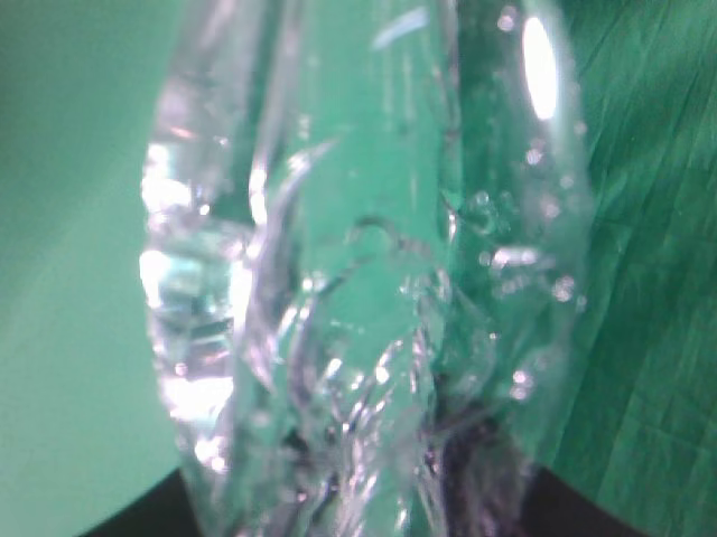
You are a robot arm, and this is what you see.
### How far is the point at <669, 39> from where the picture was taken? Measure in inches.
I'd estimate 14.5 in.

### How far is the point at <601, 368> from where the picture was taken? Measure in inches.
I'd estimate 14.4 in.

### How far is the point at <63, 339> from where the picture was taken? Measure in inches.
I'd estimate 7.7 in.

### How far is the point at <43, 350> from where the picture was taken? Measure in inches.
I'd estimate 7.5 in.

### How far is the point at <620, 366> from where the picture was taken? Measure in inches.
I'd estimate 14.3 in.

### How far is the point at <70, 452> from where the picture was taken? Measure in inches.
I'd estimate 8.3 in.

